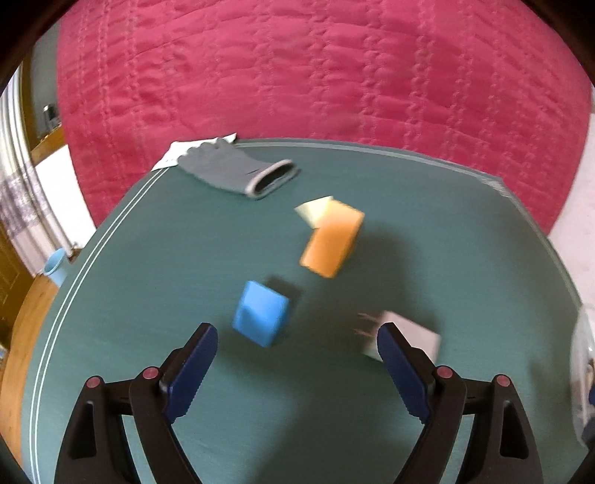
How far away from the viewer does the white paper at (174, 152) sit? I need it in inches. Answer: roughly 14.1 inches
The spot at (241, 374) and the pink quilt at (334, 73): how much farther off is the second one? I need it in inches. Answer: roughly 7.0 inches
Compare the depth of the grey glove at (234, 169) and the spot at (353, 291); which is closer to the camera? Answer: the spot at (353, 291)
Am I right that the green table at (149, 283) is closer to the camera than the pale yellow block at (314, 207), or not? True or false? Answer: true
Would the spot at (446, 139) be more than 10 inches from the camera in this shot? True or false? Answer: true
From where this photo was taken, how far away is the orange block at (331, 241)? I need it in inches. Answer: roughly 7.1 inches
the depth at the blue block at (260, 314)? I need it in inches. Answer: roughly 5.6 inches
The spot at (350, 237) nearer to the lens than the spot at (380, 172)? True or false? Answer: true
